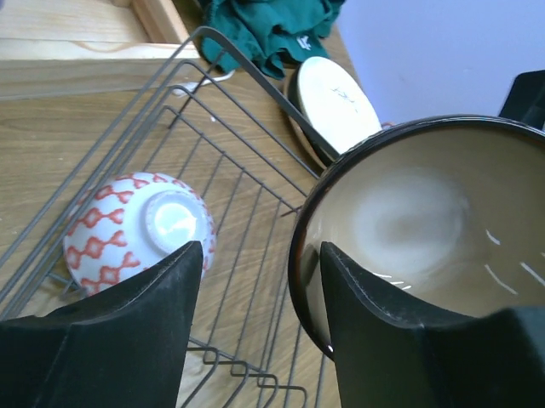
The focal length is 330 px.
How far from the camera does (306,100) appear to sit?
477 mm

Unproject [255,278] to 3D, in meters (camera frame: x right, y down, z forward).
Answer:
(-0.021, 0.078, 0.372)

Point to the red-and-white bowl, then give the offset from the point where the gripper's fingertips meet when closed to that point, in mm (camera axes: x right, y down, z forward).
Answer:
(141,229), offset (-82, -4, 73)

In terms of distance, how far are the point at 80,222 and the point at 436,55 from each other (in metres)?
0.749

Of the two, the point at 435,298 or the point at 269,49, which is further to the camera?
the point at 269,49

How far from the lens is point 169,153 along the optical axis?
34.8 centimetres

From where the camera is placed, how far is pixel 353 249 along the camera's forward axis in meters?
0.153

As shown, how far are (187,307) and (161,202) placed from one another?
4.95 inches

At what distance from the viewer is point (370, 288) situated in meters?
0.091

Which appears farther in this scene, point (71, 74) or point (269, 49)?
point (269, 49)

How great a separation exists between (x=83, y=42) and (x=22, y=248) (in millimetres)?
166

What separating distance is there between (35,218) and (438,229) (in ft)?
0.827

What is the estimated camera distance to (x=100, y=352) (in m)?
0.063

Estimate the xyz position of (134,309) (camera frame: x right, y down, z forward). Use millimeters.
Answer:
(-33, 24, 79)

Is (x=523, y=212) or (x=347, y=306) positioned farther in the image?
(x=523, y=212)

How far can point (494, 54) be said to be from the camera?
0.635m

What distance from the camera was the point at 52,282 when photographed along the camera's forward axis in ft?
0.788

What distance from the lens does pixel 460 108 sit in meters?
0.686
